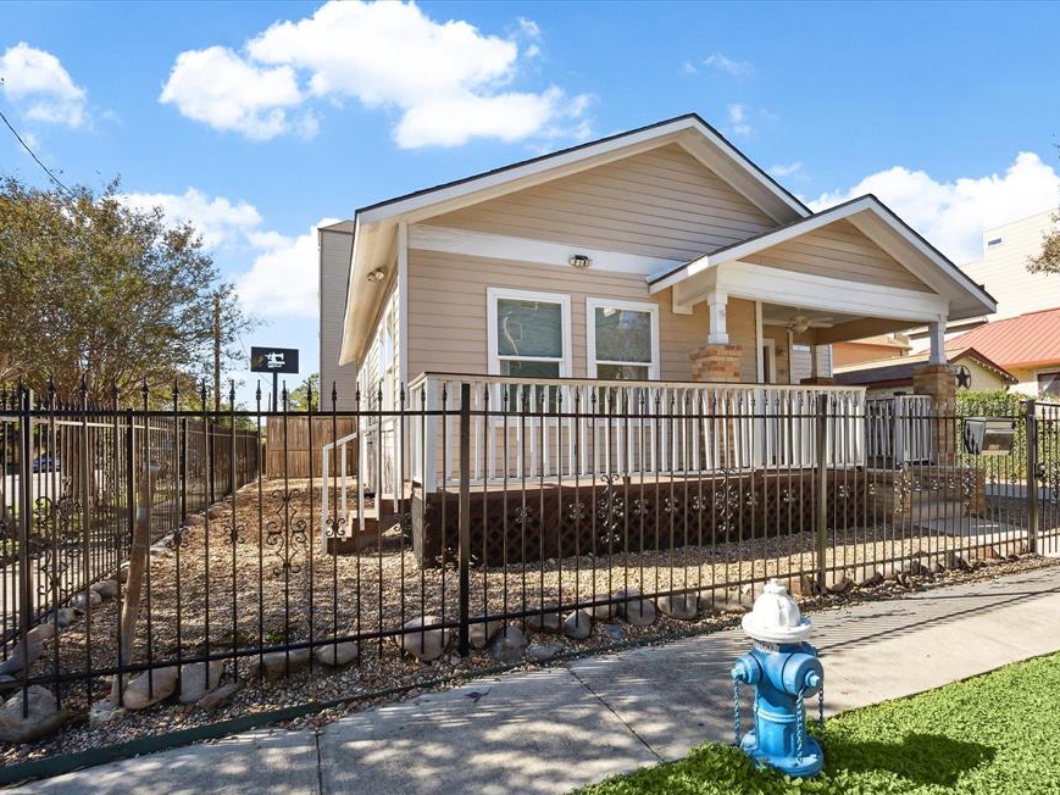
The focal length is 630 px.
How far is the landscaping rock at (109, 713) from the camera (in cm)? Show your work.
Endpoints: (88, 721), (125, 709)
Real size ≈ 21.7 cm
Size in the image = √((125 − 88)² + (721 − 709)²) = 39 px
Distance from the camera = focal length × real size / size in the image = 630 × 21.7 / 39 = 350.5 cm
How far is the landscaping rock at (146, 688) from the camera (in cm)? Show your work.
Endpoints: (122, 701), (178, 676)
Real size ≈ 35.4 cm
Size in the image = √((178 − 122)² + (701 − 676)²) = 61 px
Distance from the camera = focal length × real size / size in the image = 630 × 35.4 / 61 = 365.6 cm
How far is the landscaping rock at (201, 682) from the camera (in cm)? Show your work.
Endpoints: (179, 676), (222, 676)
Real size ≈ 25.3 cm
Size in the image = 222 − 179 = 43 px
Distance from the camera = focal length × real size / size in the image = 630 × 25.3 / 43 = 370.7 cm
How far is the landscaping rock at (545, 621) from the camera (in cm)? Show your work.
Endpoints: (525, 624), (560, 622)
Real size ≈ 27.6 cm
Size in the image = √((560 − 525)² + (624 − 622)²) = 35 px
Distance from the camera = focal length × real size / size in the image = 630 × 27.6 / 35 = 496.8 cm
